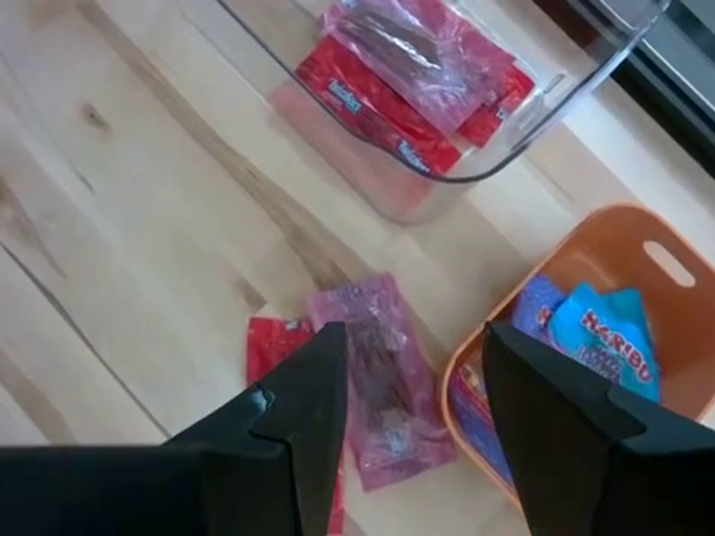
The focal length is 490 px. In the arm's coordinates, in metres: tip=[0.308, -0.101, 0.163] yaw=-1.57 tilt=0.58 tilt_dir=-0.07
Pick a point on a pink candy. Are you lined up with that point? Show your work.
Pink candy: at (385, 380)
Spot straight below the gripper: (386, 363)
Offset right in the image ≈ -0.001 m
Offset up in the image ≈ -0.009 m
Image right, in the arm's axes = (cos(yaw), sin(yaw)) = (cos(-1.57), sin(-1.57)) = (0.001, -1.000)
Image up, in the arm's axes = (-sin(yaw), cos(yaw)) = (1.000, 0.001)
Move = offset right * image right + offset up * image up = -0.001 * (0.001, -1.000) + (-0.009) * (1.000, 0.001) = (-0.009, 0.001) m
Target = tip + move = (0.308, -0.101) + (-0.009, 0.001) = (0.299, -0.100) m
Length of the move = sqrt((-0.009)^2 + 0.001^2) = 0.009 m
Lined up (within 0.02 m)? 0.009 < 0.02, so yes
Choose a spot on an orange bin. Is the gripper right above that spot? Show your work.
Orange bin: at (682, 374)
Spot straight below the gripper: (386, 363)
Offset right in the image ≈ 0.160 m
Offset up in the image ≈ -0.006 m
Image right, in the arm's axes = (cos(yaw), sin(yaw)) = (cos(-1.57), sin(-1.57)) = (0.001, -1.000)
Image up, in the arm's axes = (-sin(yaw), cos(yaw)) = (1.000, 0.001)
Move = offset right * image right + offset up * image up = 0.160 * (0.001, -1.000) + (-0.006) * (1.000, 0.001) = (-0.006, -0.160) m
Target = tip + move = (0.308, -0.101) + (-0.006, -0.160) = (0.302, -0.261) m
Length of the move = sqrt((-0.006)^2 + (-0.160)^2) = 0.160 m
Lined up (within 0.02 m)? 0.160 >= 0.02, so no
